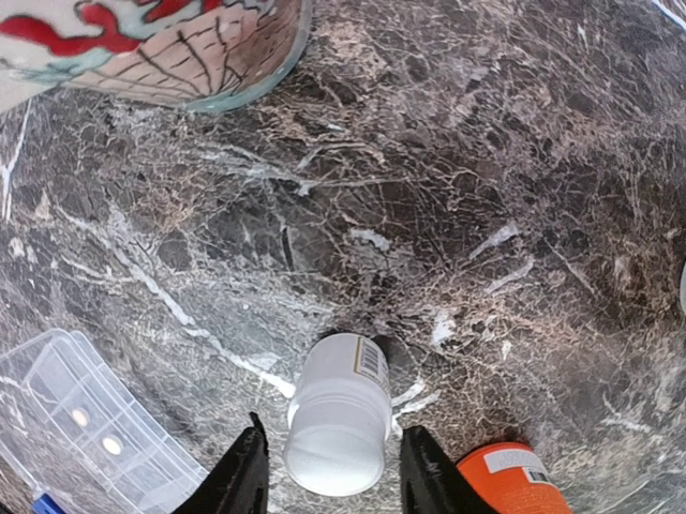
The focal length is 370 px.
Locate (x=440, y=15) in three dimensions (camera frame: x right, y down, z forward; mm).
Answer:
(41, -94, 117)

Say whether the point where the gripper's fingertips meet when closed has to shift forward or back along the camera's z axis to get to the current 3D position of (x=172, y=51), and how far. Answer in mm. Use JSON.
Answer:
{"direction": "back", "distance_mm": 30}

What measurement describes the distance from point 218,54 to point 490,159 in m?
0.101

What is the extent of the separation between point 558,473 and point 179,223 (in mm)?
231

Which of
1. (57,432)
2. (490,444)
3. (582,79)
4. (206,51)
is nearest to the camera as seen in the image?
(206,51)

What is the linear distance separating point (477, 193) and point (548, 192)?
0.101 ft

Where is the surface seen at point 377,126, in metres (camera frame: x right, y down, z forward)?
(0.016, -0.048, 0.128)

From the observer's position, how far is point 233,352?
15.1 cm

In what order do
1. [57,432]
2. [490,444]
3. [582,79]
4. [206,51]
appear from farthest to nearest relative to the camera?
[57,432] → [490,444] → [582,79] → [206,51]

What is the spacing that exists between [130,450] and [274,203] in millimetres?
158

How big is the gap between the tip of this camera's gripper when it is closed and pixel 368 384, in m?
0.021

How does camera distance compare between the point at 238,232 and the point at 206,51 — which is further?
the point at 238,232

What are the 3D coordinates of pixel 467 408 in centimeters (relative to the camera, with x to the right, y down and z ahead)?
(6.0, 6.7, 14.7)

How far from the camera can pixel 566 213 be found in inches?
5.02

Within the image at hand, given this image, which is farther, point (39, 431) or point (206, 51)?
point (39, 431)

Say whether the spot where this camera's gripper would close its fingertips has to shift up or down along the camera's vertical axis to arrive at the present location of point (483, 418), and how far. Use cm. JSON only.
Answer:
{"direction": "down", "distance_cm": 2.1}

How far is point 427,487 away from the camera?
6.7cm

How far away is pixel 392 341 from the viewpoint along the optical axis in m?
0.144

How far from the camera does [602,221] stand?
12.6 cm

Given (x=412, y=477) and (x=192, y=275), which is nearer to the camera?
(x=412, y=477)

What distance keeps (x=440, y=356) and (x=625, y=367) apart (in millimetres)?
103

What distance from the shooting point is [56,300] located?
0.512 feet

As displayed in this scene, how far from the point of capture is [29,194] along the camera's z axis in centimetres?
14.6

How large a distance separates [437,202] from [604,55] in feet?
0.345

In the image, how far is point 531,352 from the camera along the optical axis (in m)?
0.140

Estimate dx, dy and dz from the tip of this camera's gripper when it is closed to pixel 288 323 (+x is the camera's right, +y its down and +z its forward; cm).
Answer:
(-1.8, -2.5, 5.2)

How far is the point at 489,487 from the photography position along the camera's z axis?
12.4cm
